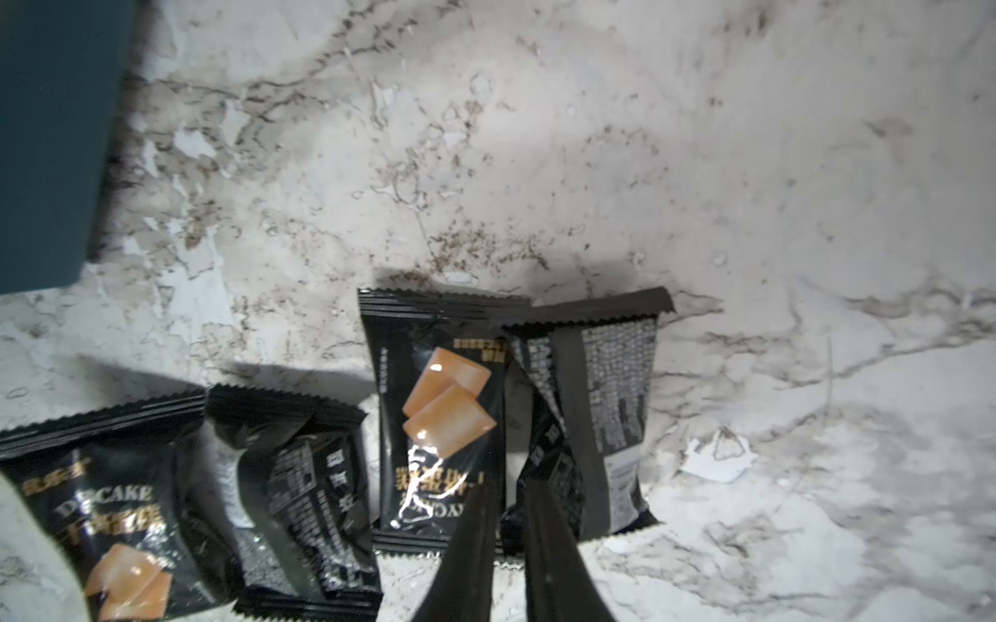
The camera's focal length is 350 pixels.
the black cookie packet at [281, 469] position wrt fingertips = Left: 6.6 centimeters, then up: 0.2 centimeters, then forward: 1.0 centimeters.
